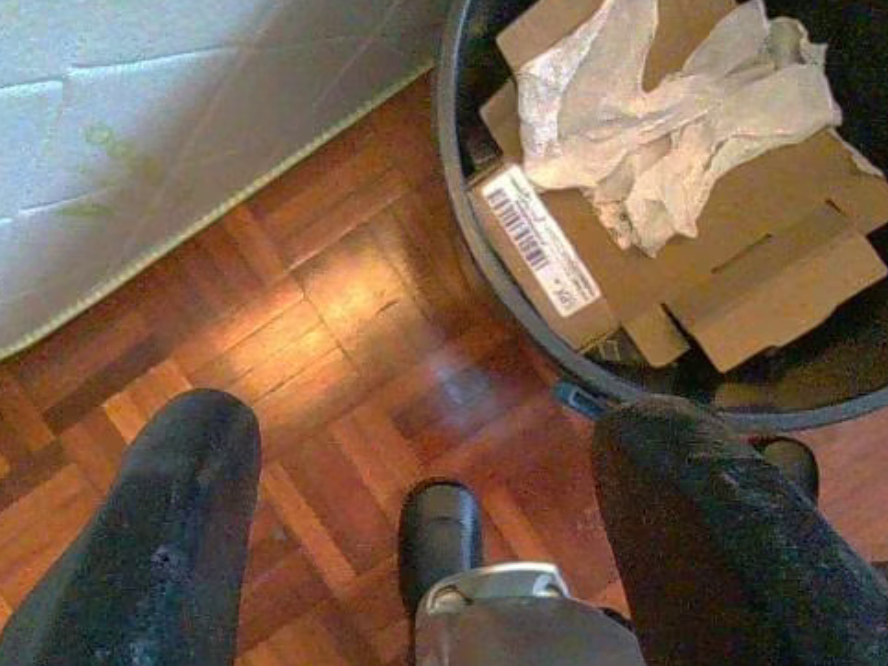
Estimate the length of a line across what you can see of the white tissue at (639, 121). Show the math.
Physical size ≈ 15.5 cm
Opposite edges: (554, 188), (769, 21)
Apparent size = sqrt((769 - 554)^2 + (188 - 21)^2) = 272 px
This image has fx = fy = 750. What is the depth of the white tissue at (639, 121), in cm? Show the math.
Distance = focal length * physical size / apparent size = 750 * 15.5 / 272 = 42.7 cm
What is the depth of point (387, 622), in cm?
63.4
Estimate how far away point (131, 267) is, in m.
0.603
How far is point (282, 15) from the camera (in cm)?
38.2
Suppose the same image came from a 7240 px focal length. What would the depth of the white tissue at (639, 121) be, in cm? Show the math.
Distance = focal length * physical size / apparent size = 7240 * 15.5 / 272 = 412.6 cm
